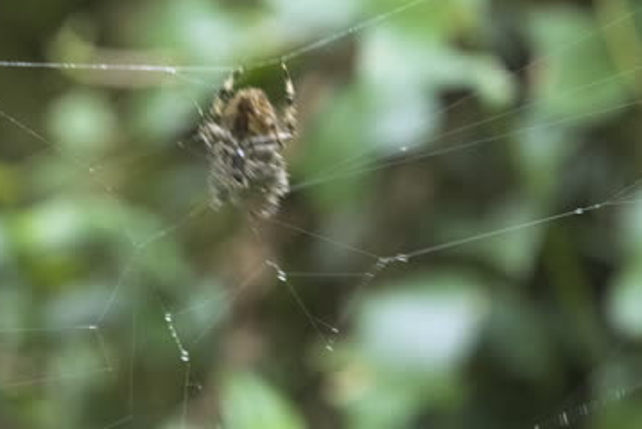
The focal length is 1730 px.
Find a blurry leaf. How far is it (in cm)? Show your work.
Pixel: (422, 323)
Opposite edges: (359, 341), (486, 306)
Apparent size = sqrt((486 - 359)^2 + (341 - 306)^2) = 132 px
Physical size: about 5.0 cm
Distance = focal length * physical size / apparent size = 1730 * 5.0 / 132 = 65.5 cm
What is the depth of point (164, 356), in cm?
74.3
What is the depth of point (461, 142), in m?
0.701
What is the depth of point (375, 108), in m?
0.660
